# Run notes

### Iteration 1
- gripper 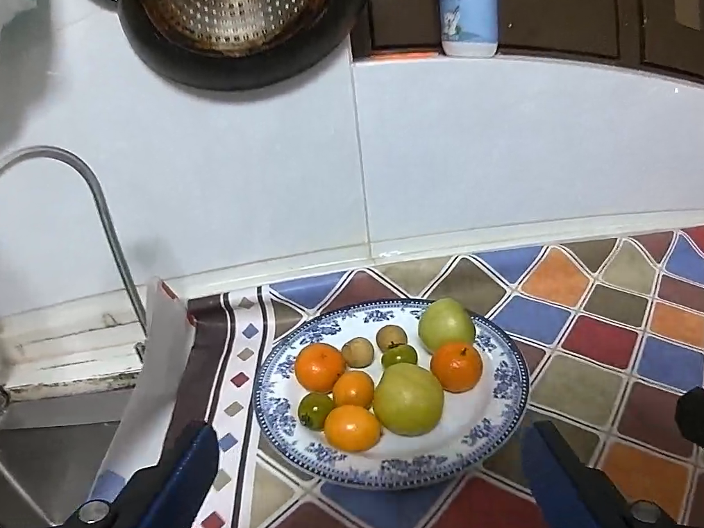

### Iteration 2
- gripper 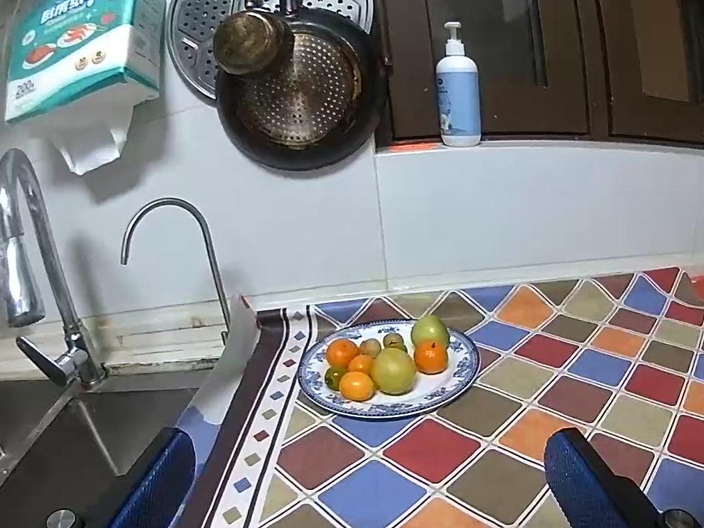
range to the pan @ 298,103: 49.0 centimetres
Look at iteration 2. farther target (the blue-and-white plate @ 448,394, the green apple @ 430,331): the green apple
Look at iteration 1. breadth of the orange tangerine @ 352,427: 3.8 centimetres
